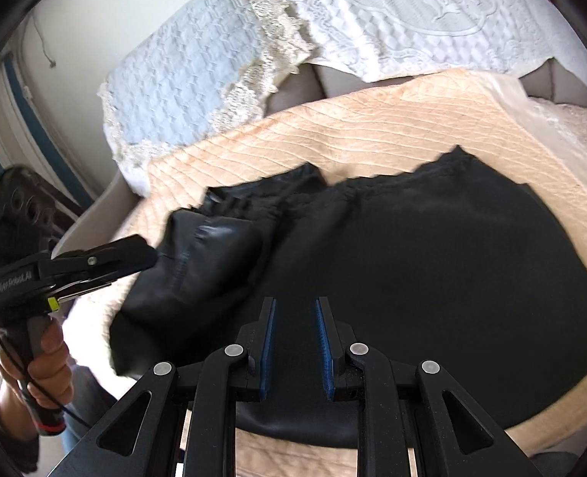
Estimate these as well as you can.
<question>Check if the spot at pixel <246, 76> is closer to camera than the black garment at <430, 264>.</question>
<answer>no</answer>
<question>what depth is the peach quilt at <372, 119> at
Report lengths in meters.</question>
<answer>0.384 m</answer>
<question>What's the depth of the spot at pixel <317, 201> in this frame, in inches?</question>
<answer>9.7 in</answer>
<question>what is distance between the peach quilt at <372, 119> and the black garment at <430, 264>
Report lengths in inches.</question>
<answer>13.5 in</answer>
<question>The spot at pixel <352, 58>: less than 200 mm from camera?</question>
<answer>no</answer>
